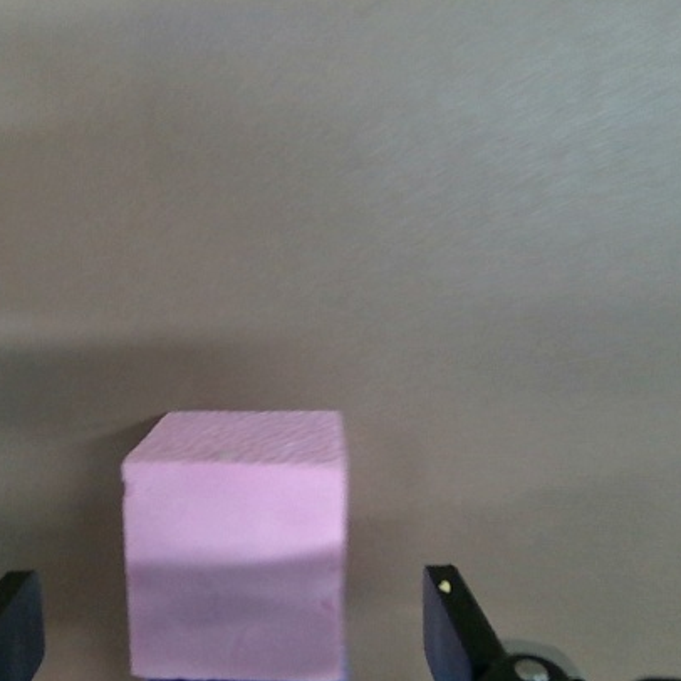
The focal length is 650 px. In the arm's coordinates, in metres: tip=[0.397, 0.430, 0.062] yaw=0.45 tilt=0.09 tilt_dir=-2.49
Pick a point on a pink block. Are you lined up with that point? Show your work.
Pink block: pixel (233, 495)
Going straight down, the gripper lands at: (234, 576)
Gap right in the picture ≈ 0.001 m
Gap up in the picture ≈ 0.022 m
Picture right, in the arm's axes = (cos(yaw), sin(yaw)) = (cos(0.45), sin(0.45)) = (0.900, 0.435)
Picture up, in the arm's axes = (-sin(yaw), cos(yaw)) = (-0.435, 0.900)
Move = gap right × picture right + gap up × picture up = 0.001 × (0.900, 0.435) + 0.022 × (-0.435, 0.900) = (-0.009, 0.020) m
Goal = tip + move = (0.397, 0.430) + (-0.009, 0.020) = (0.388, 0.450) m
Length of the move = √((-0.009)² + 0.020²) = 0.022 m
Lined up (within 0.02 m)? 0.022 ≥ 0.02, so no
